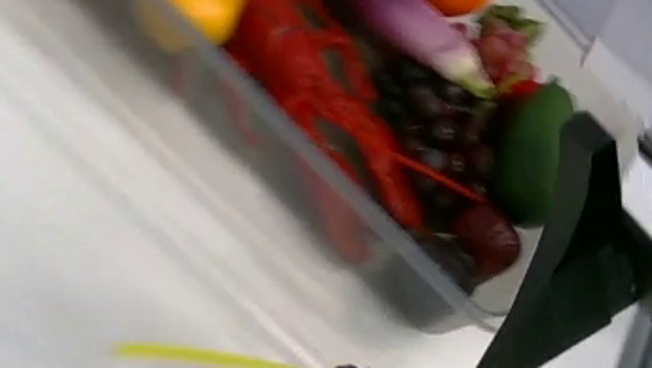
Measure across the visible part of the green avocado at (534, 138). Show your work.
Physical size: about 9.9 cm
Edges: (514, 222), (548, 82)
Apparent size = sqrt((548 - 514)^2 + (222 - 82)^2) = 144 px
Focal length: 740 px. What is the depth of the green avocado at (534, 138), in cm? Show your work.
Distance = focal length * physical size / apparent size = 740 * 9.9 / 144 = 50.9 cm
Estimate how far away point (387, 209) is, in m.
0.515
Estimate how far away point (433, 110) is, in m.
0.511
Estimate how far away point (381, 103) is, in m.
0.548
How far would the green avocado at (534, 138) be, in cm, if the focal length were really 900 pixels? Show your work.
Distance = focal length * physical size / apparent size = 900 * 9.9 / 144 = 61.9 cm
